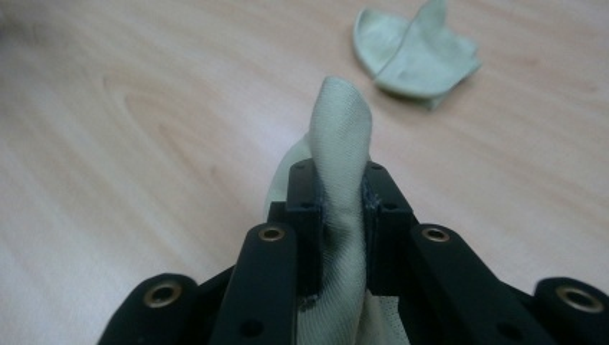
foreground pick, the spot at pixel (602,214) vs the spot at pixel (345,174): The spot at pixel (345,174).
the spot at pixel (503,131) z distance from camera: 20.5 cm.
distance camera to the spot at pixel (91,209): 17.2 cm.
camera-to-spot at pixel (578,266) distance: 16.0 cm.
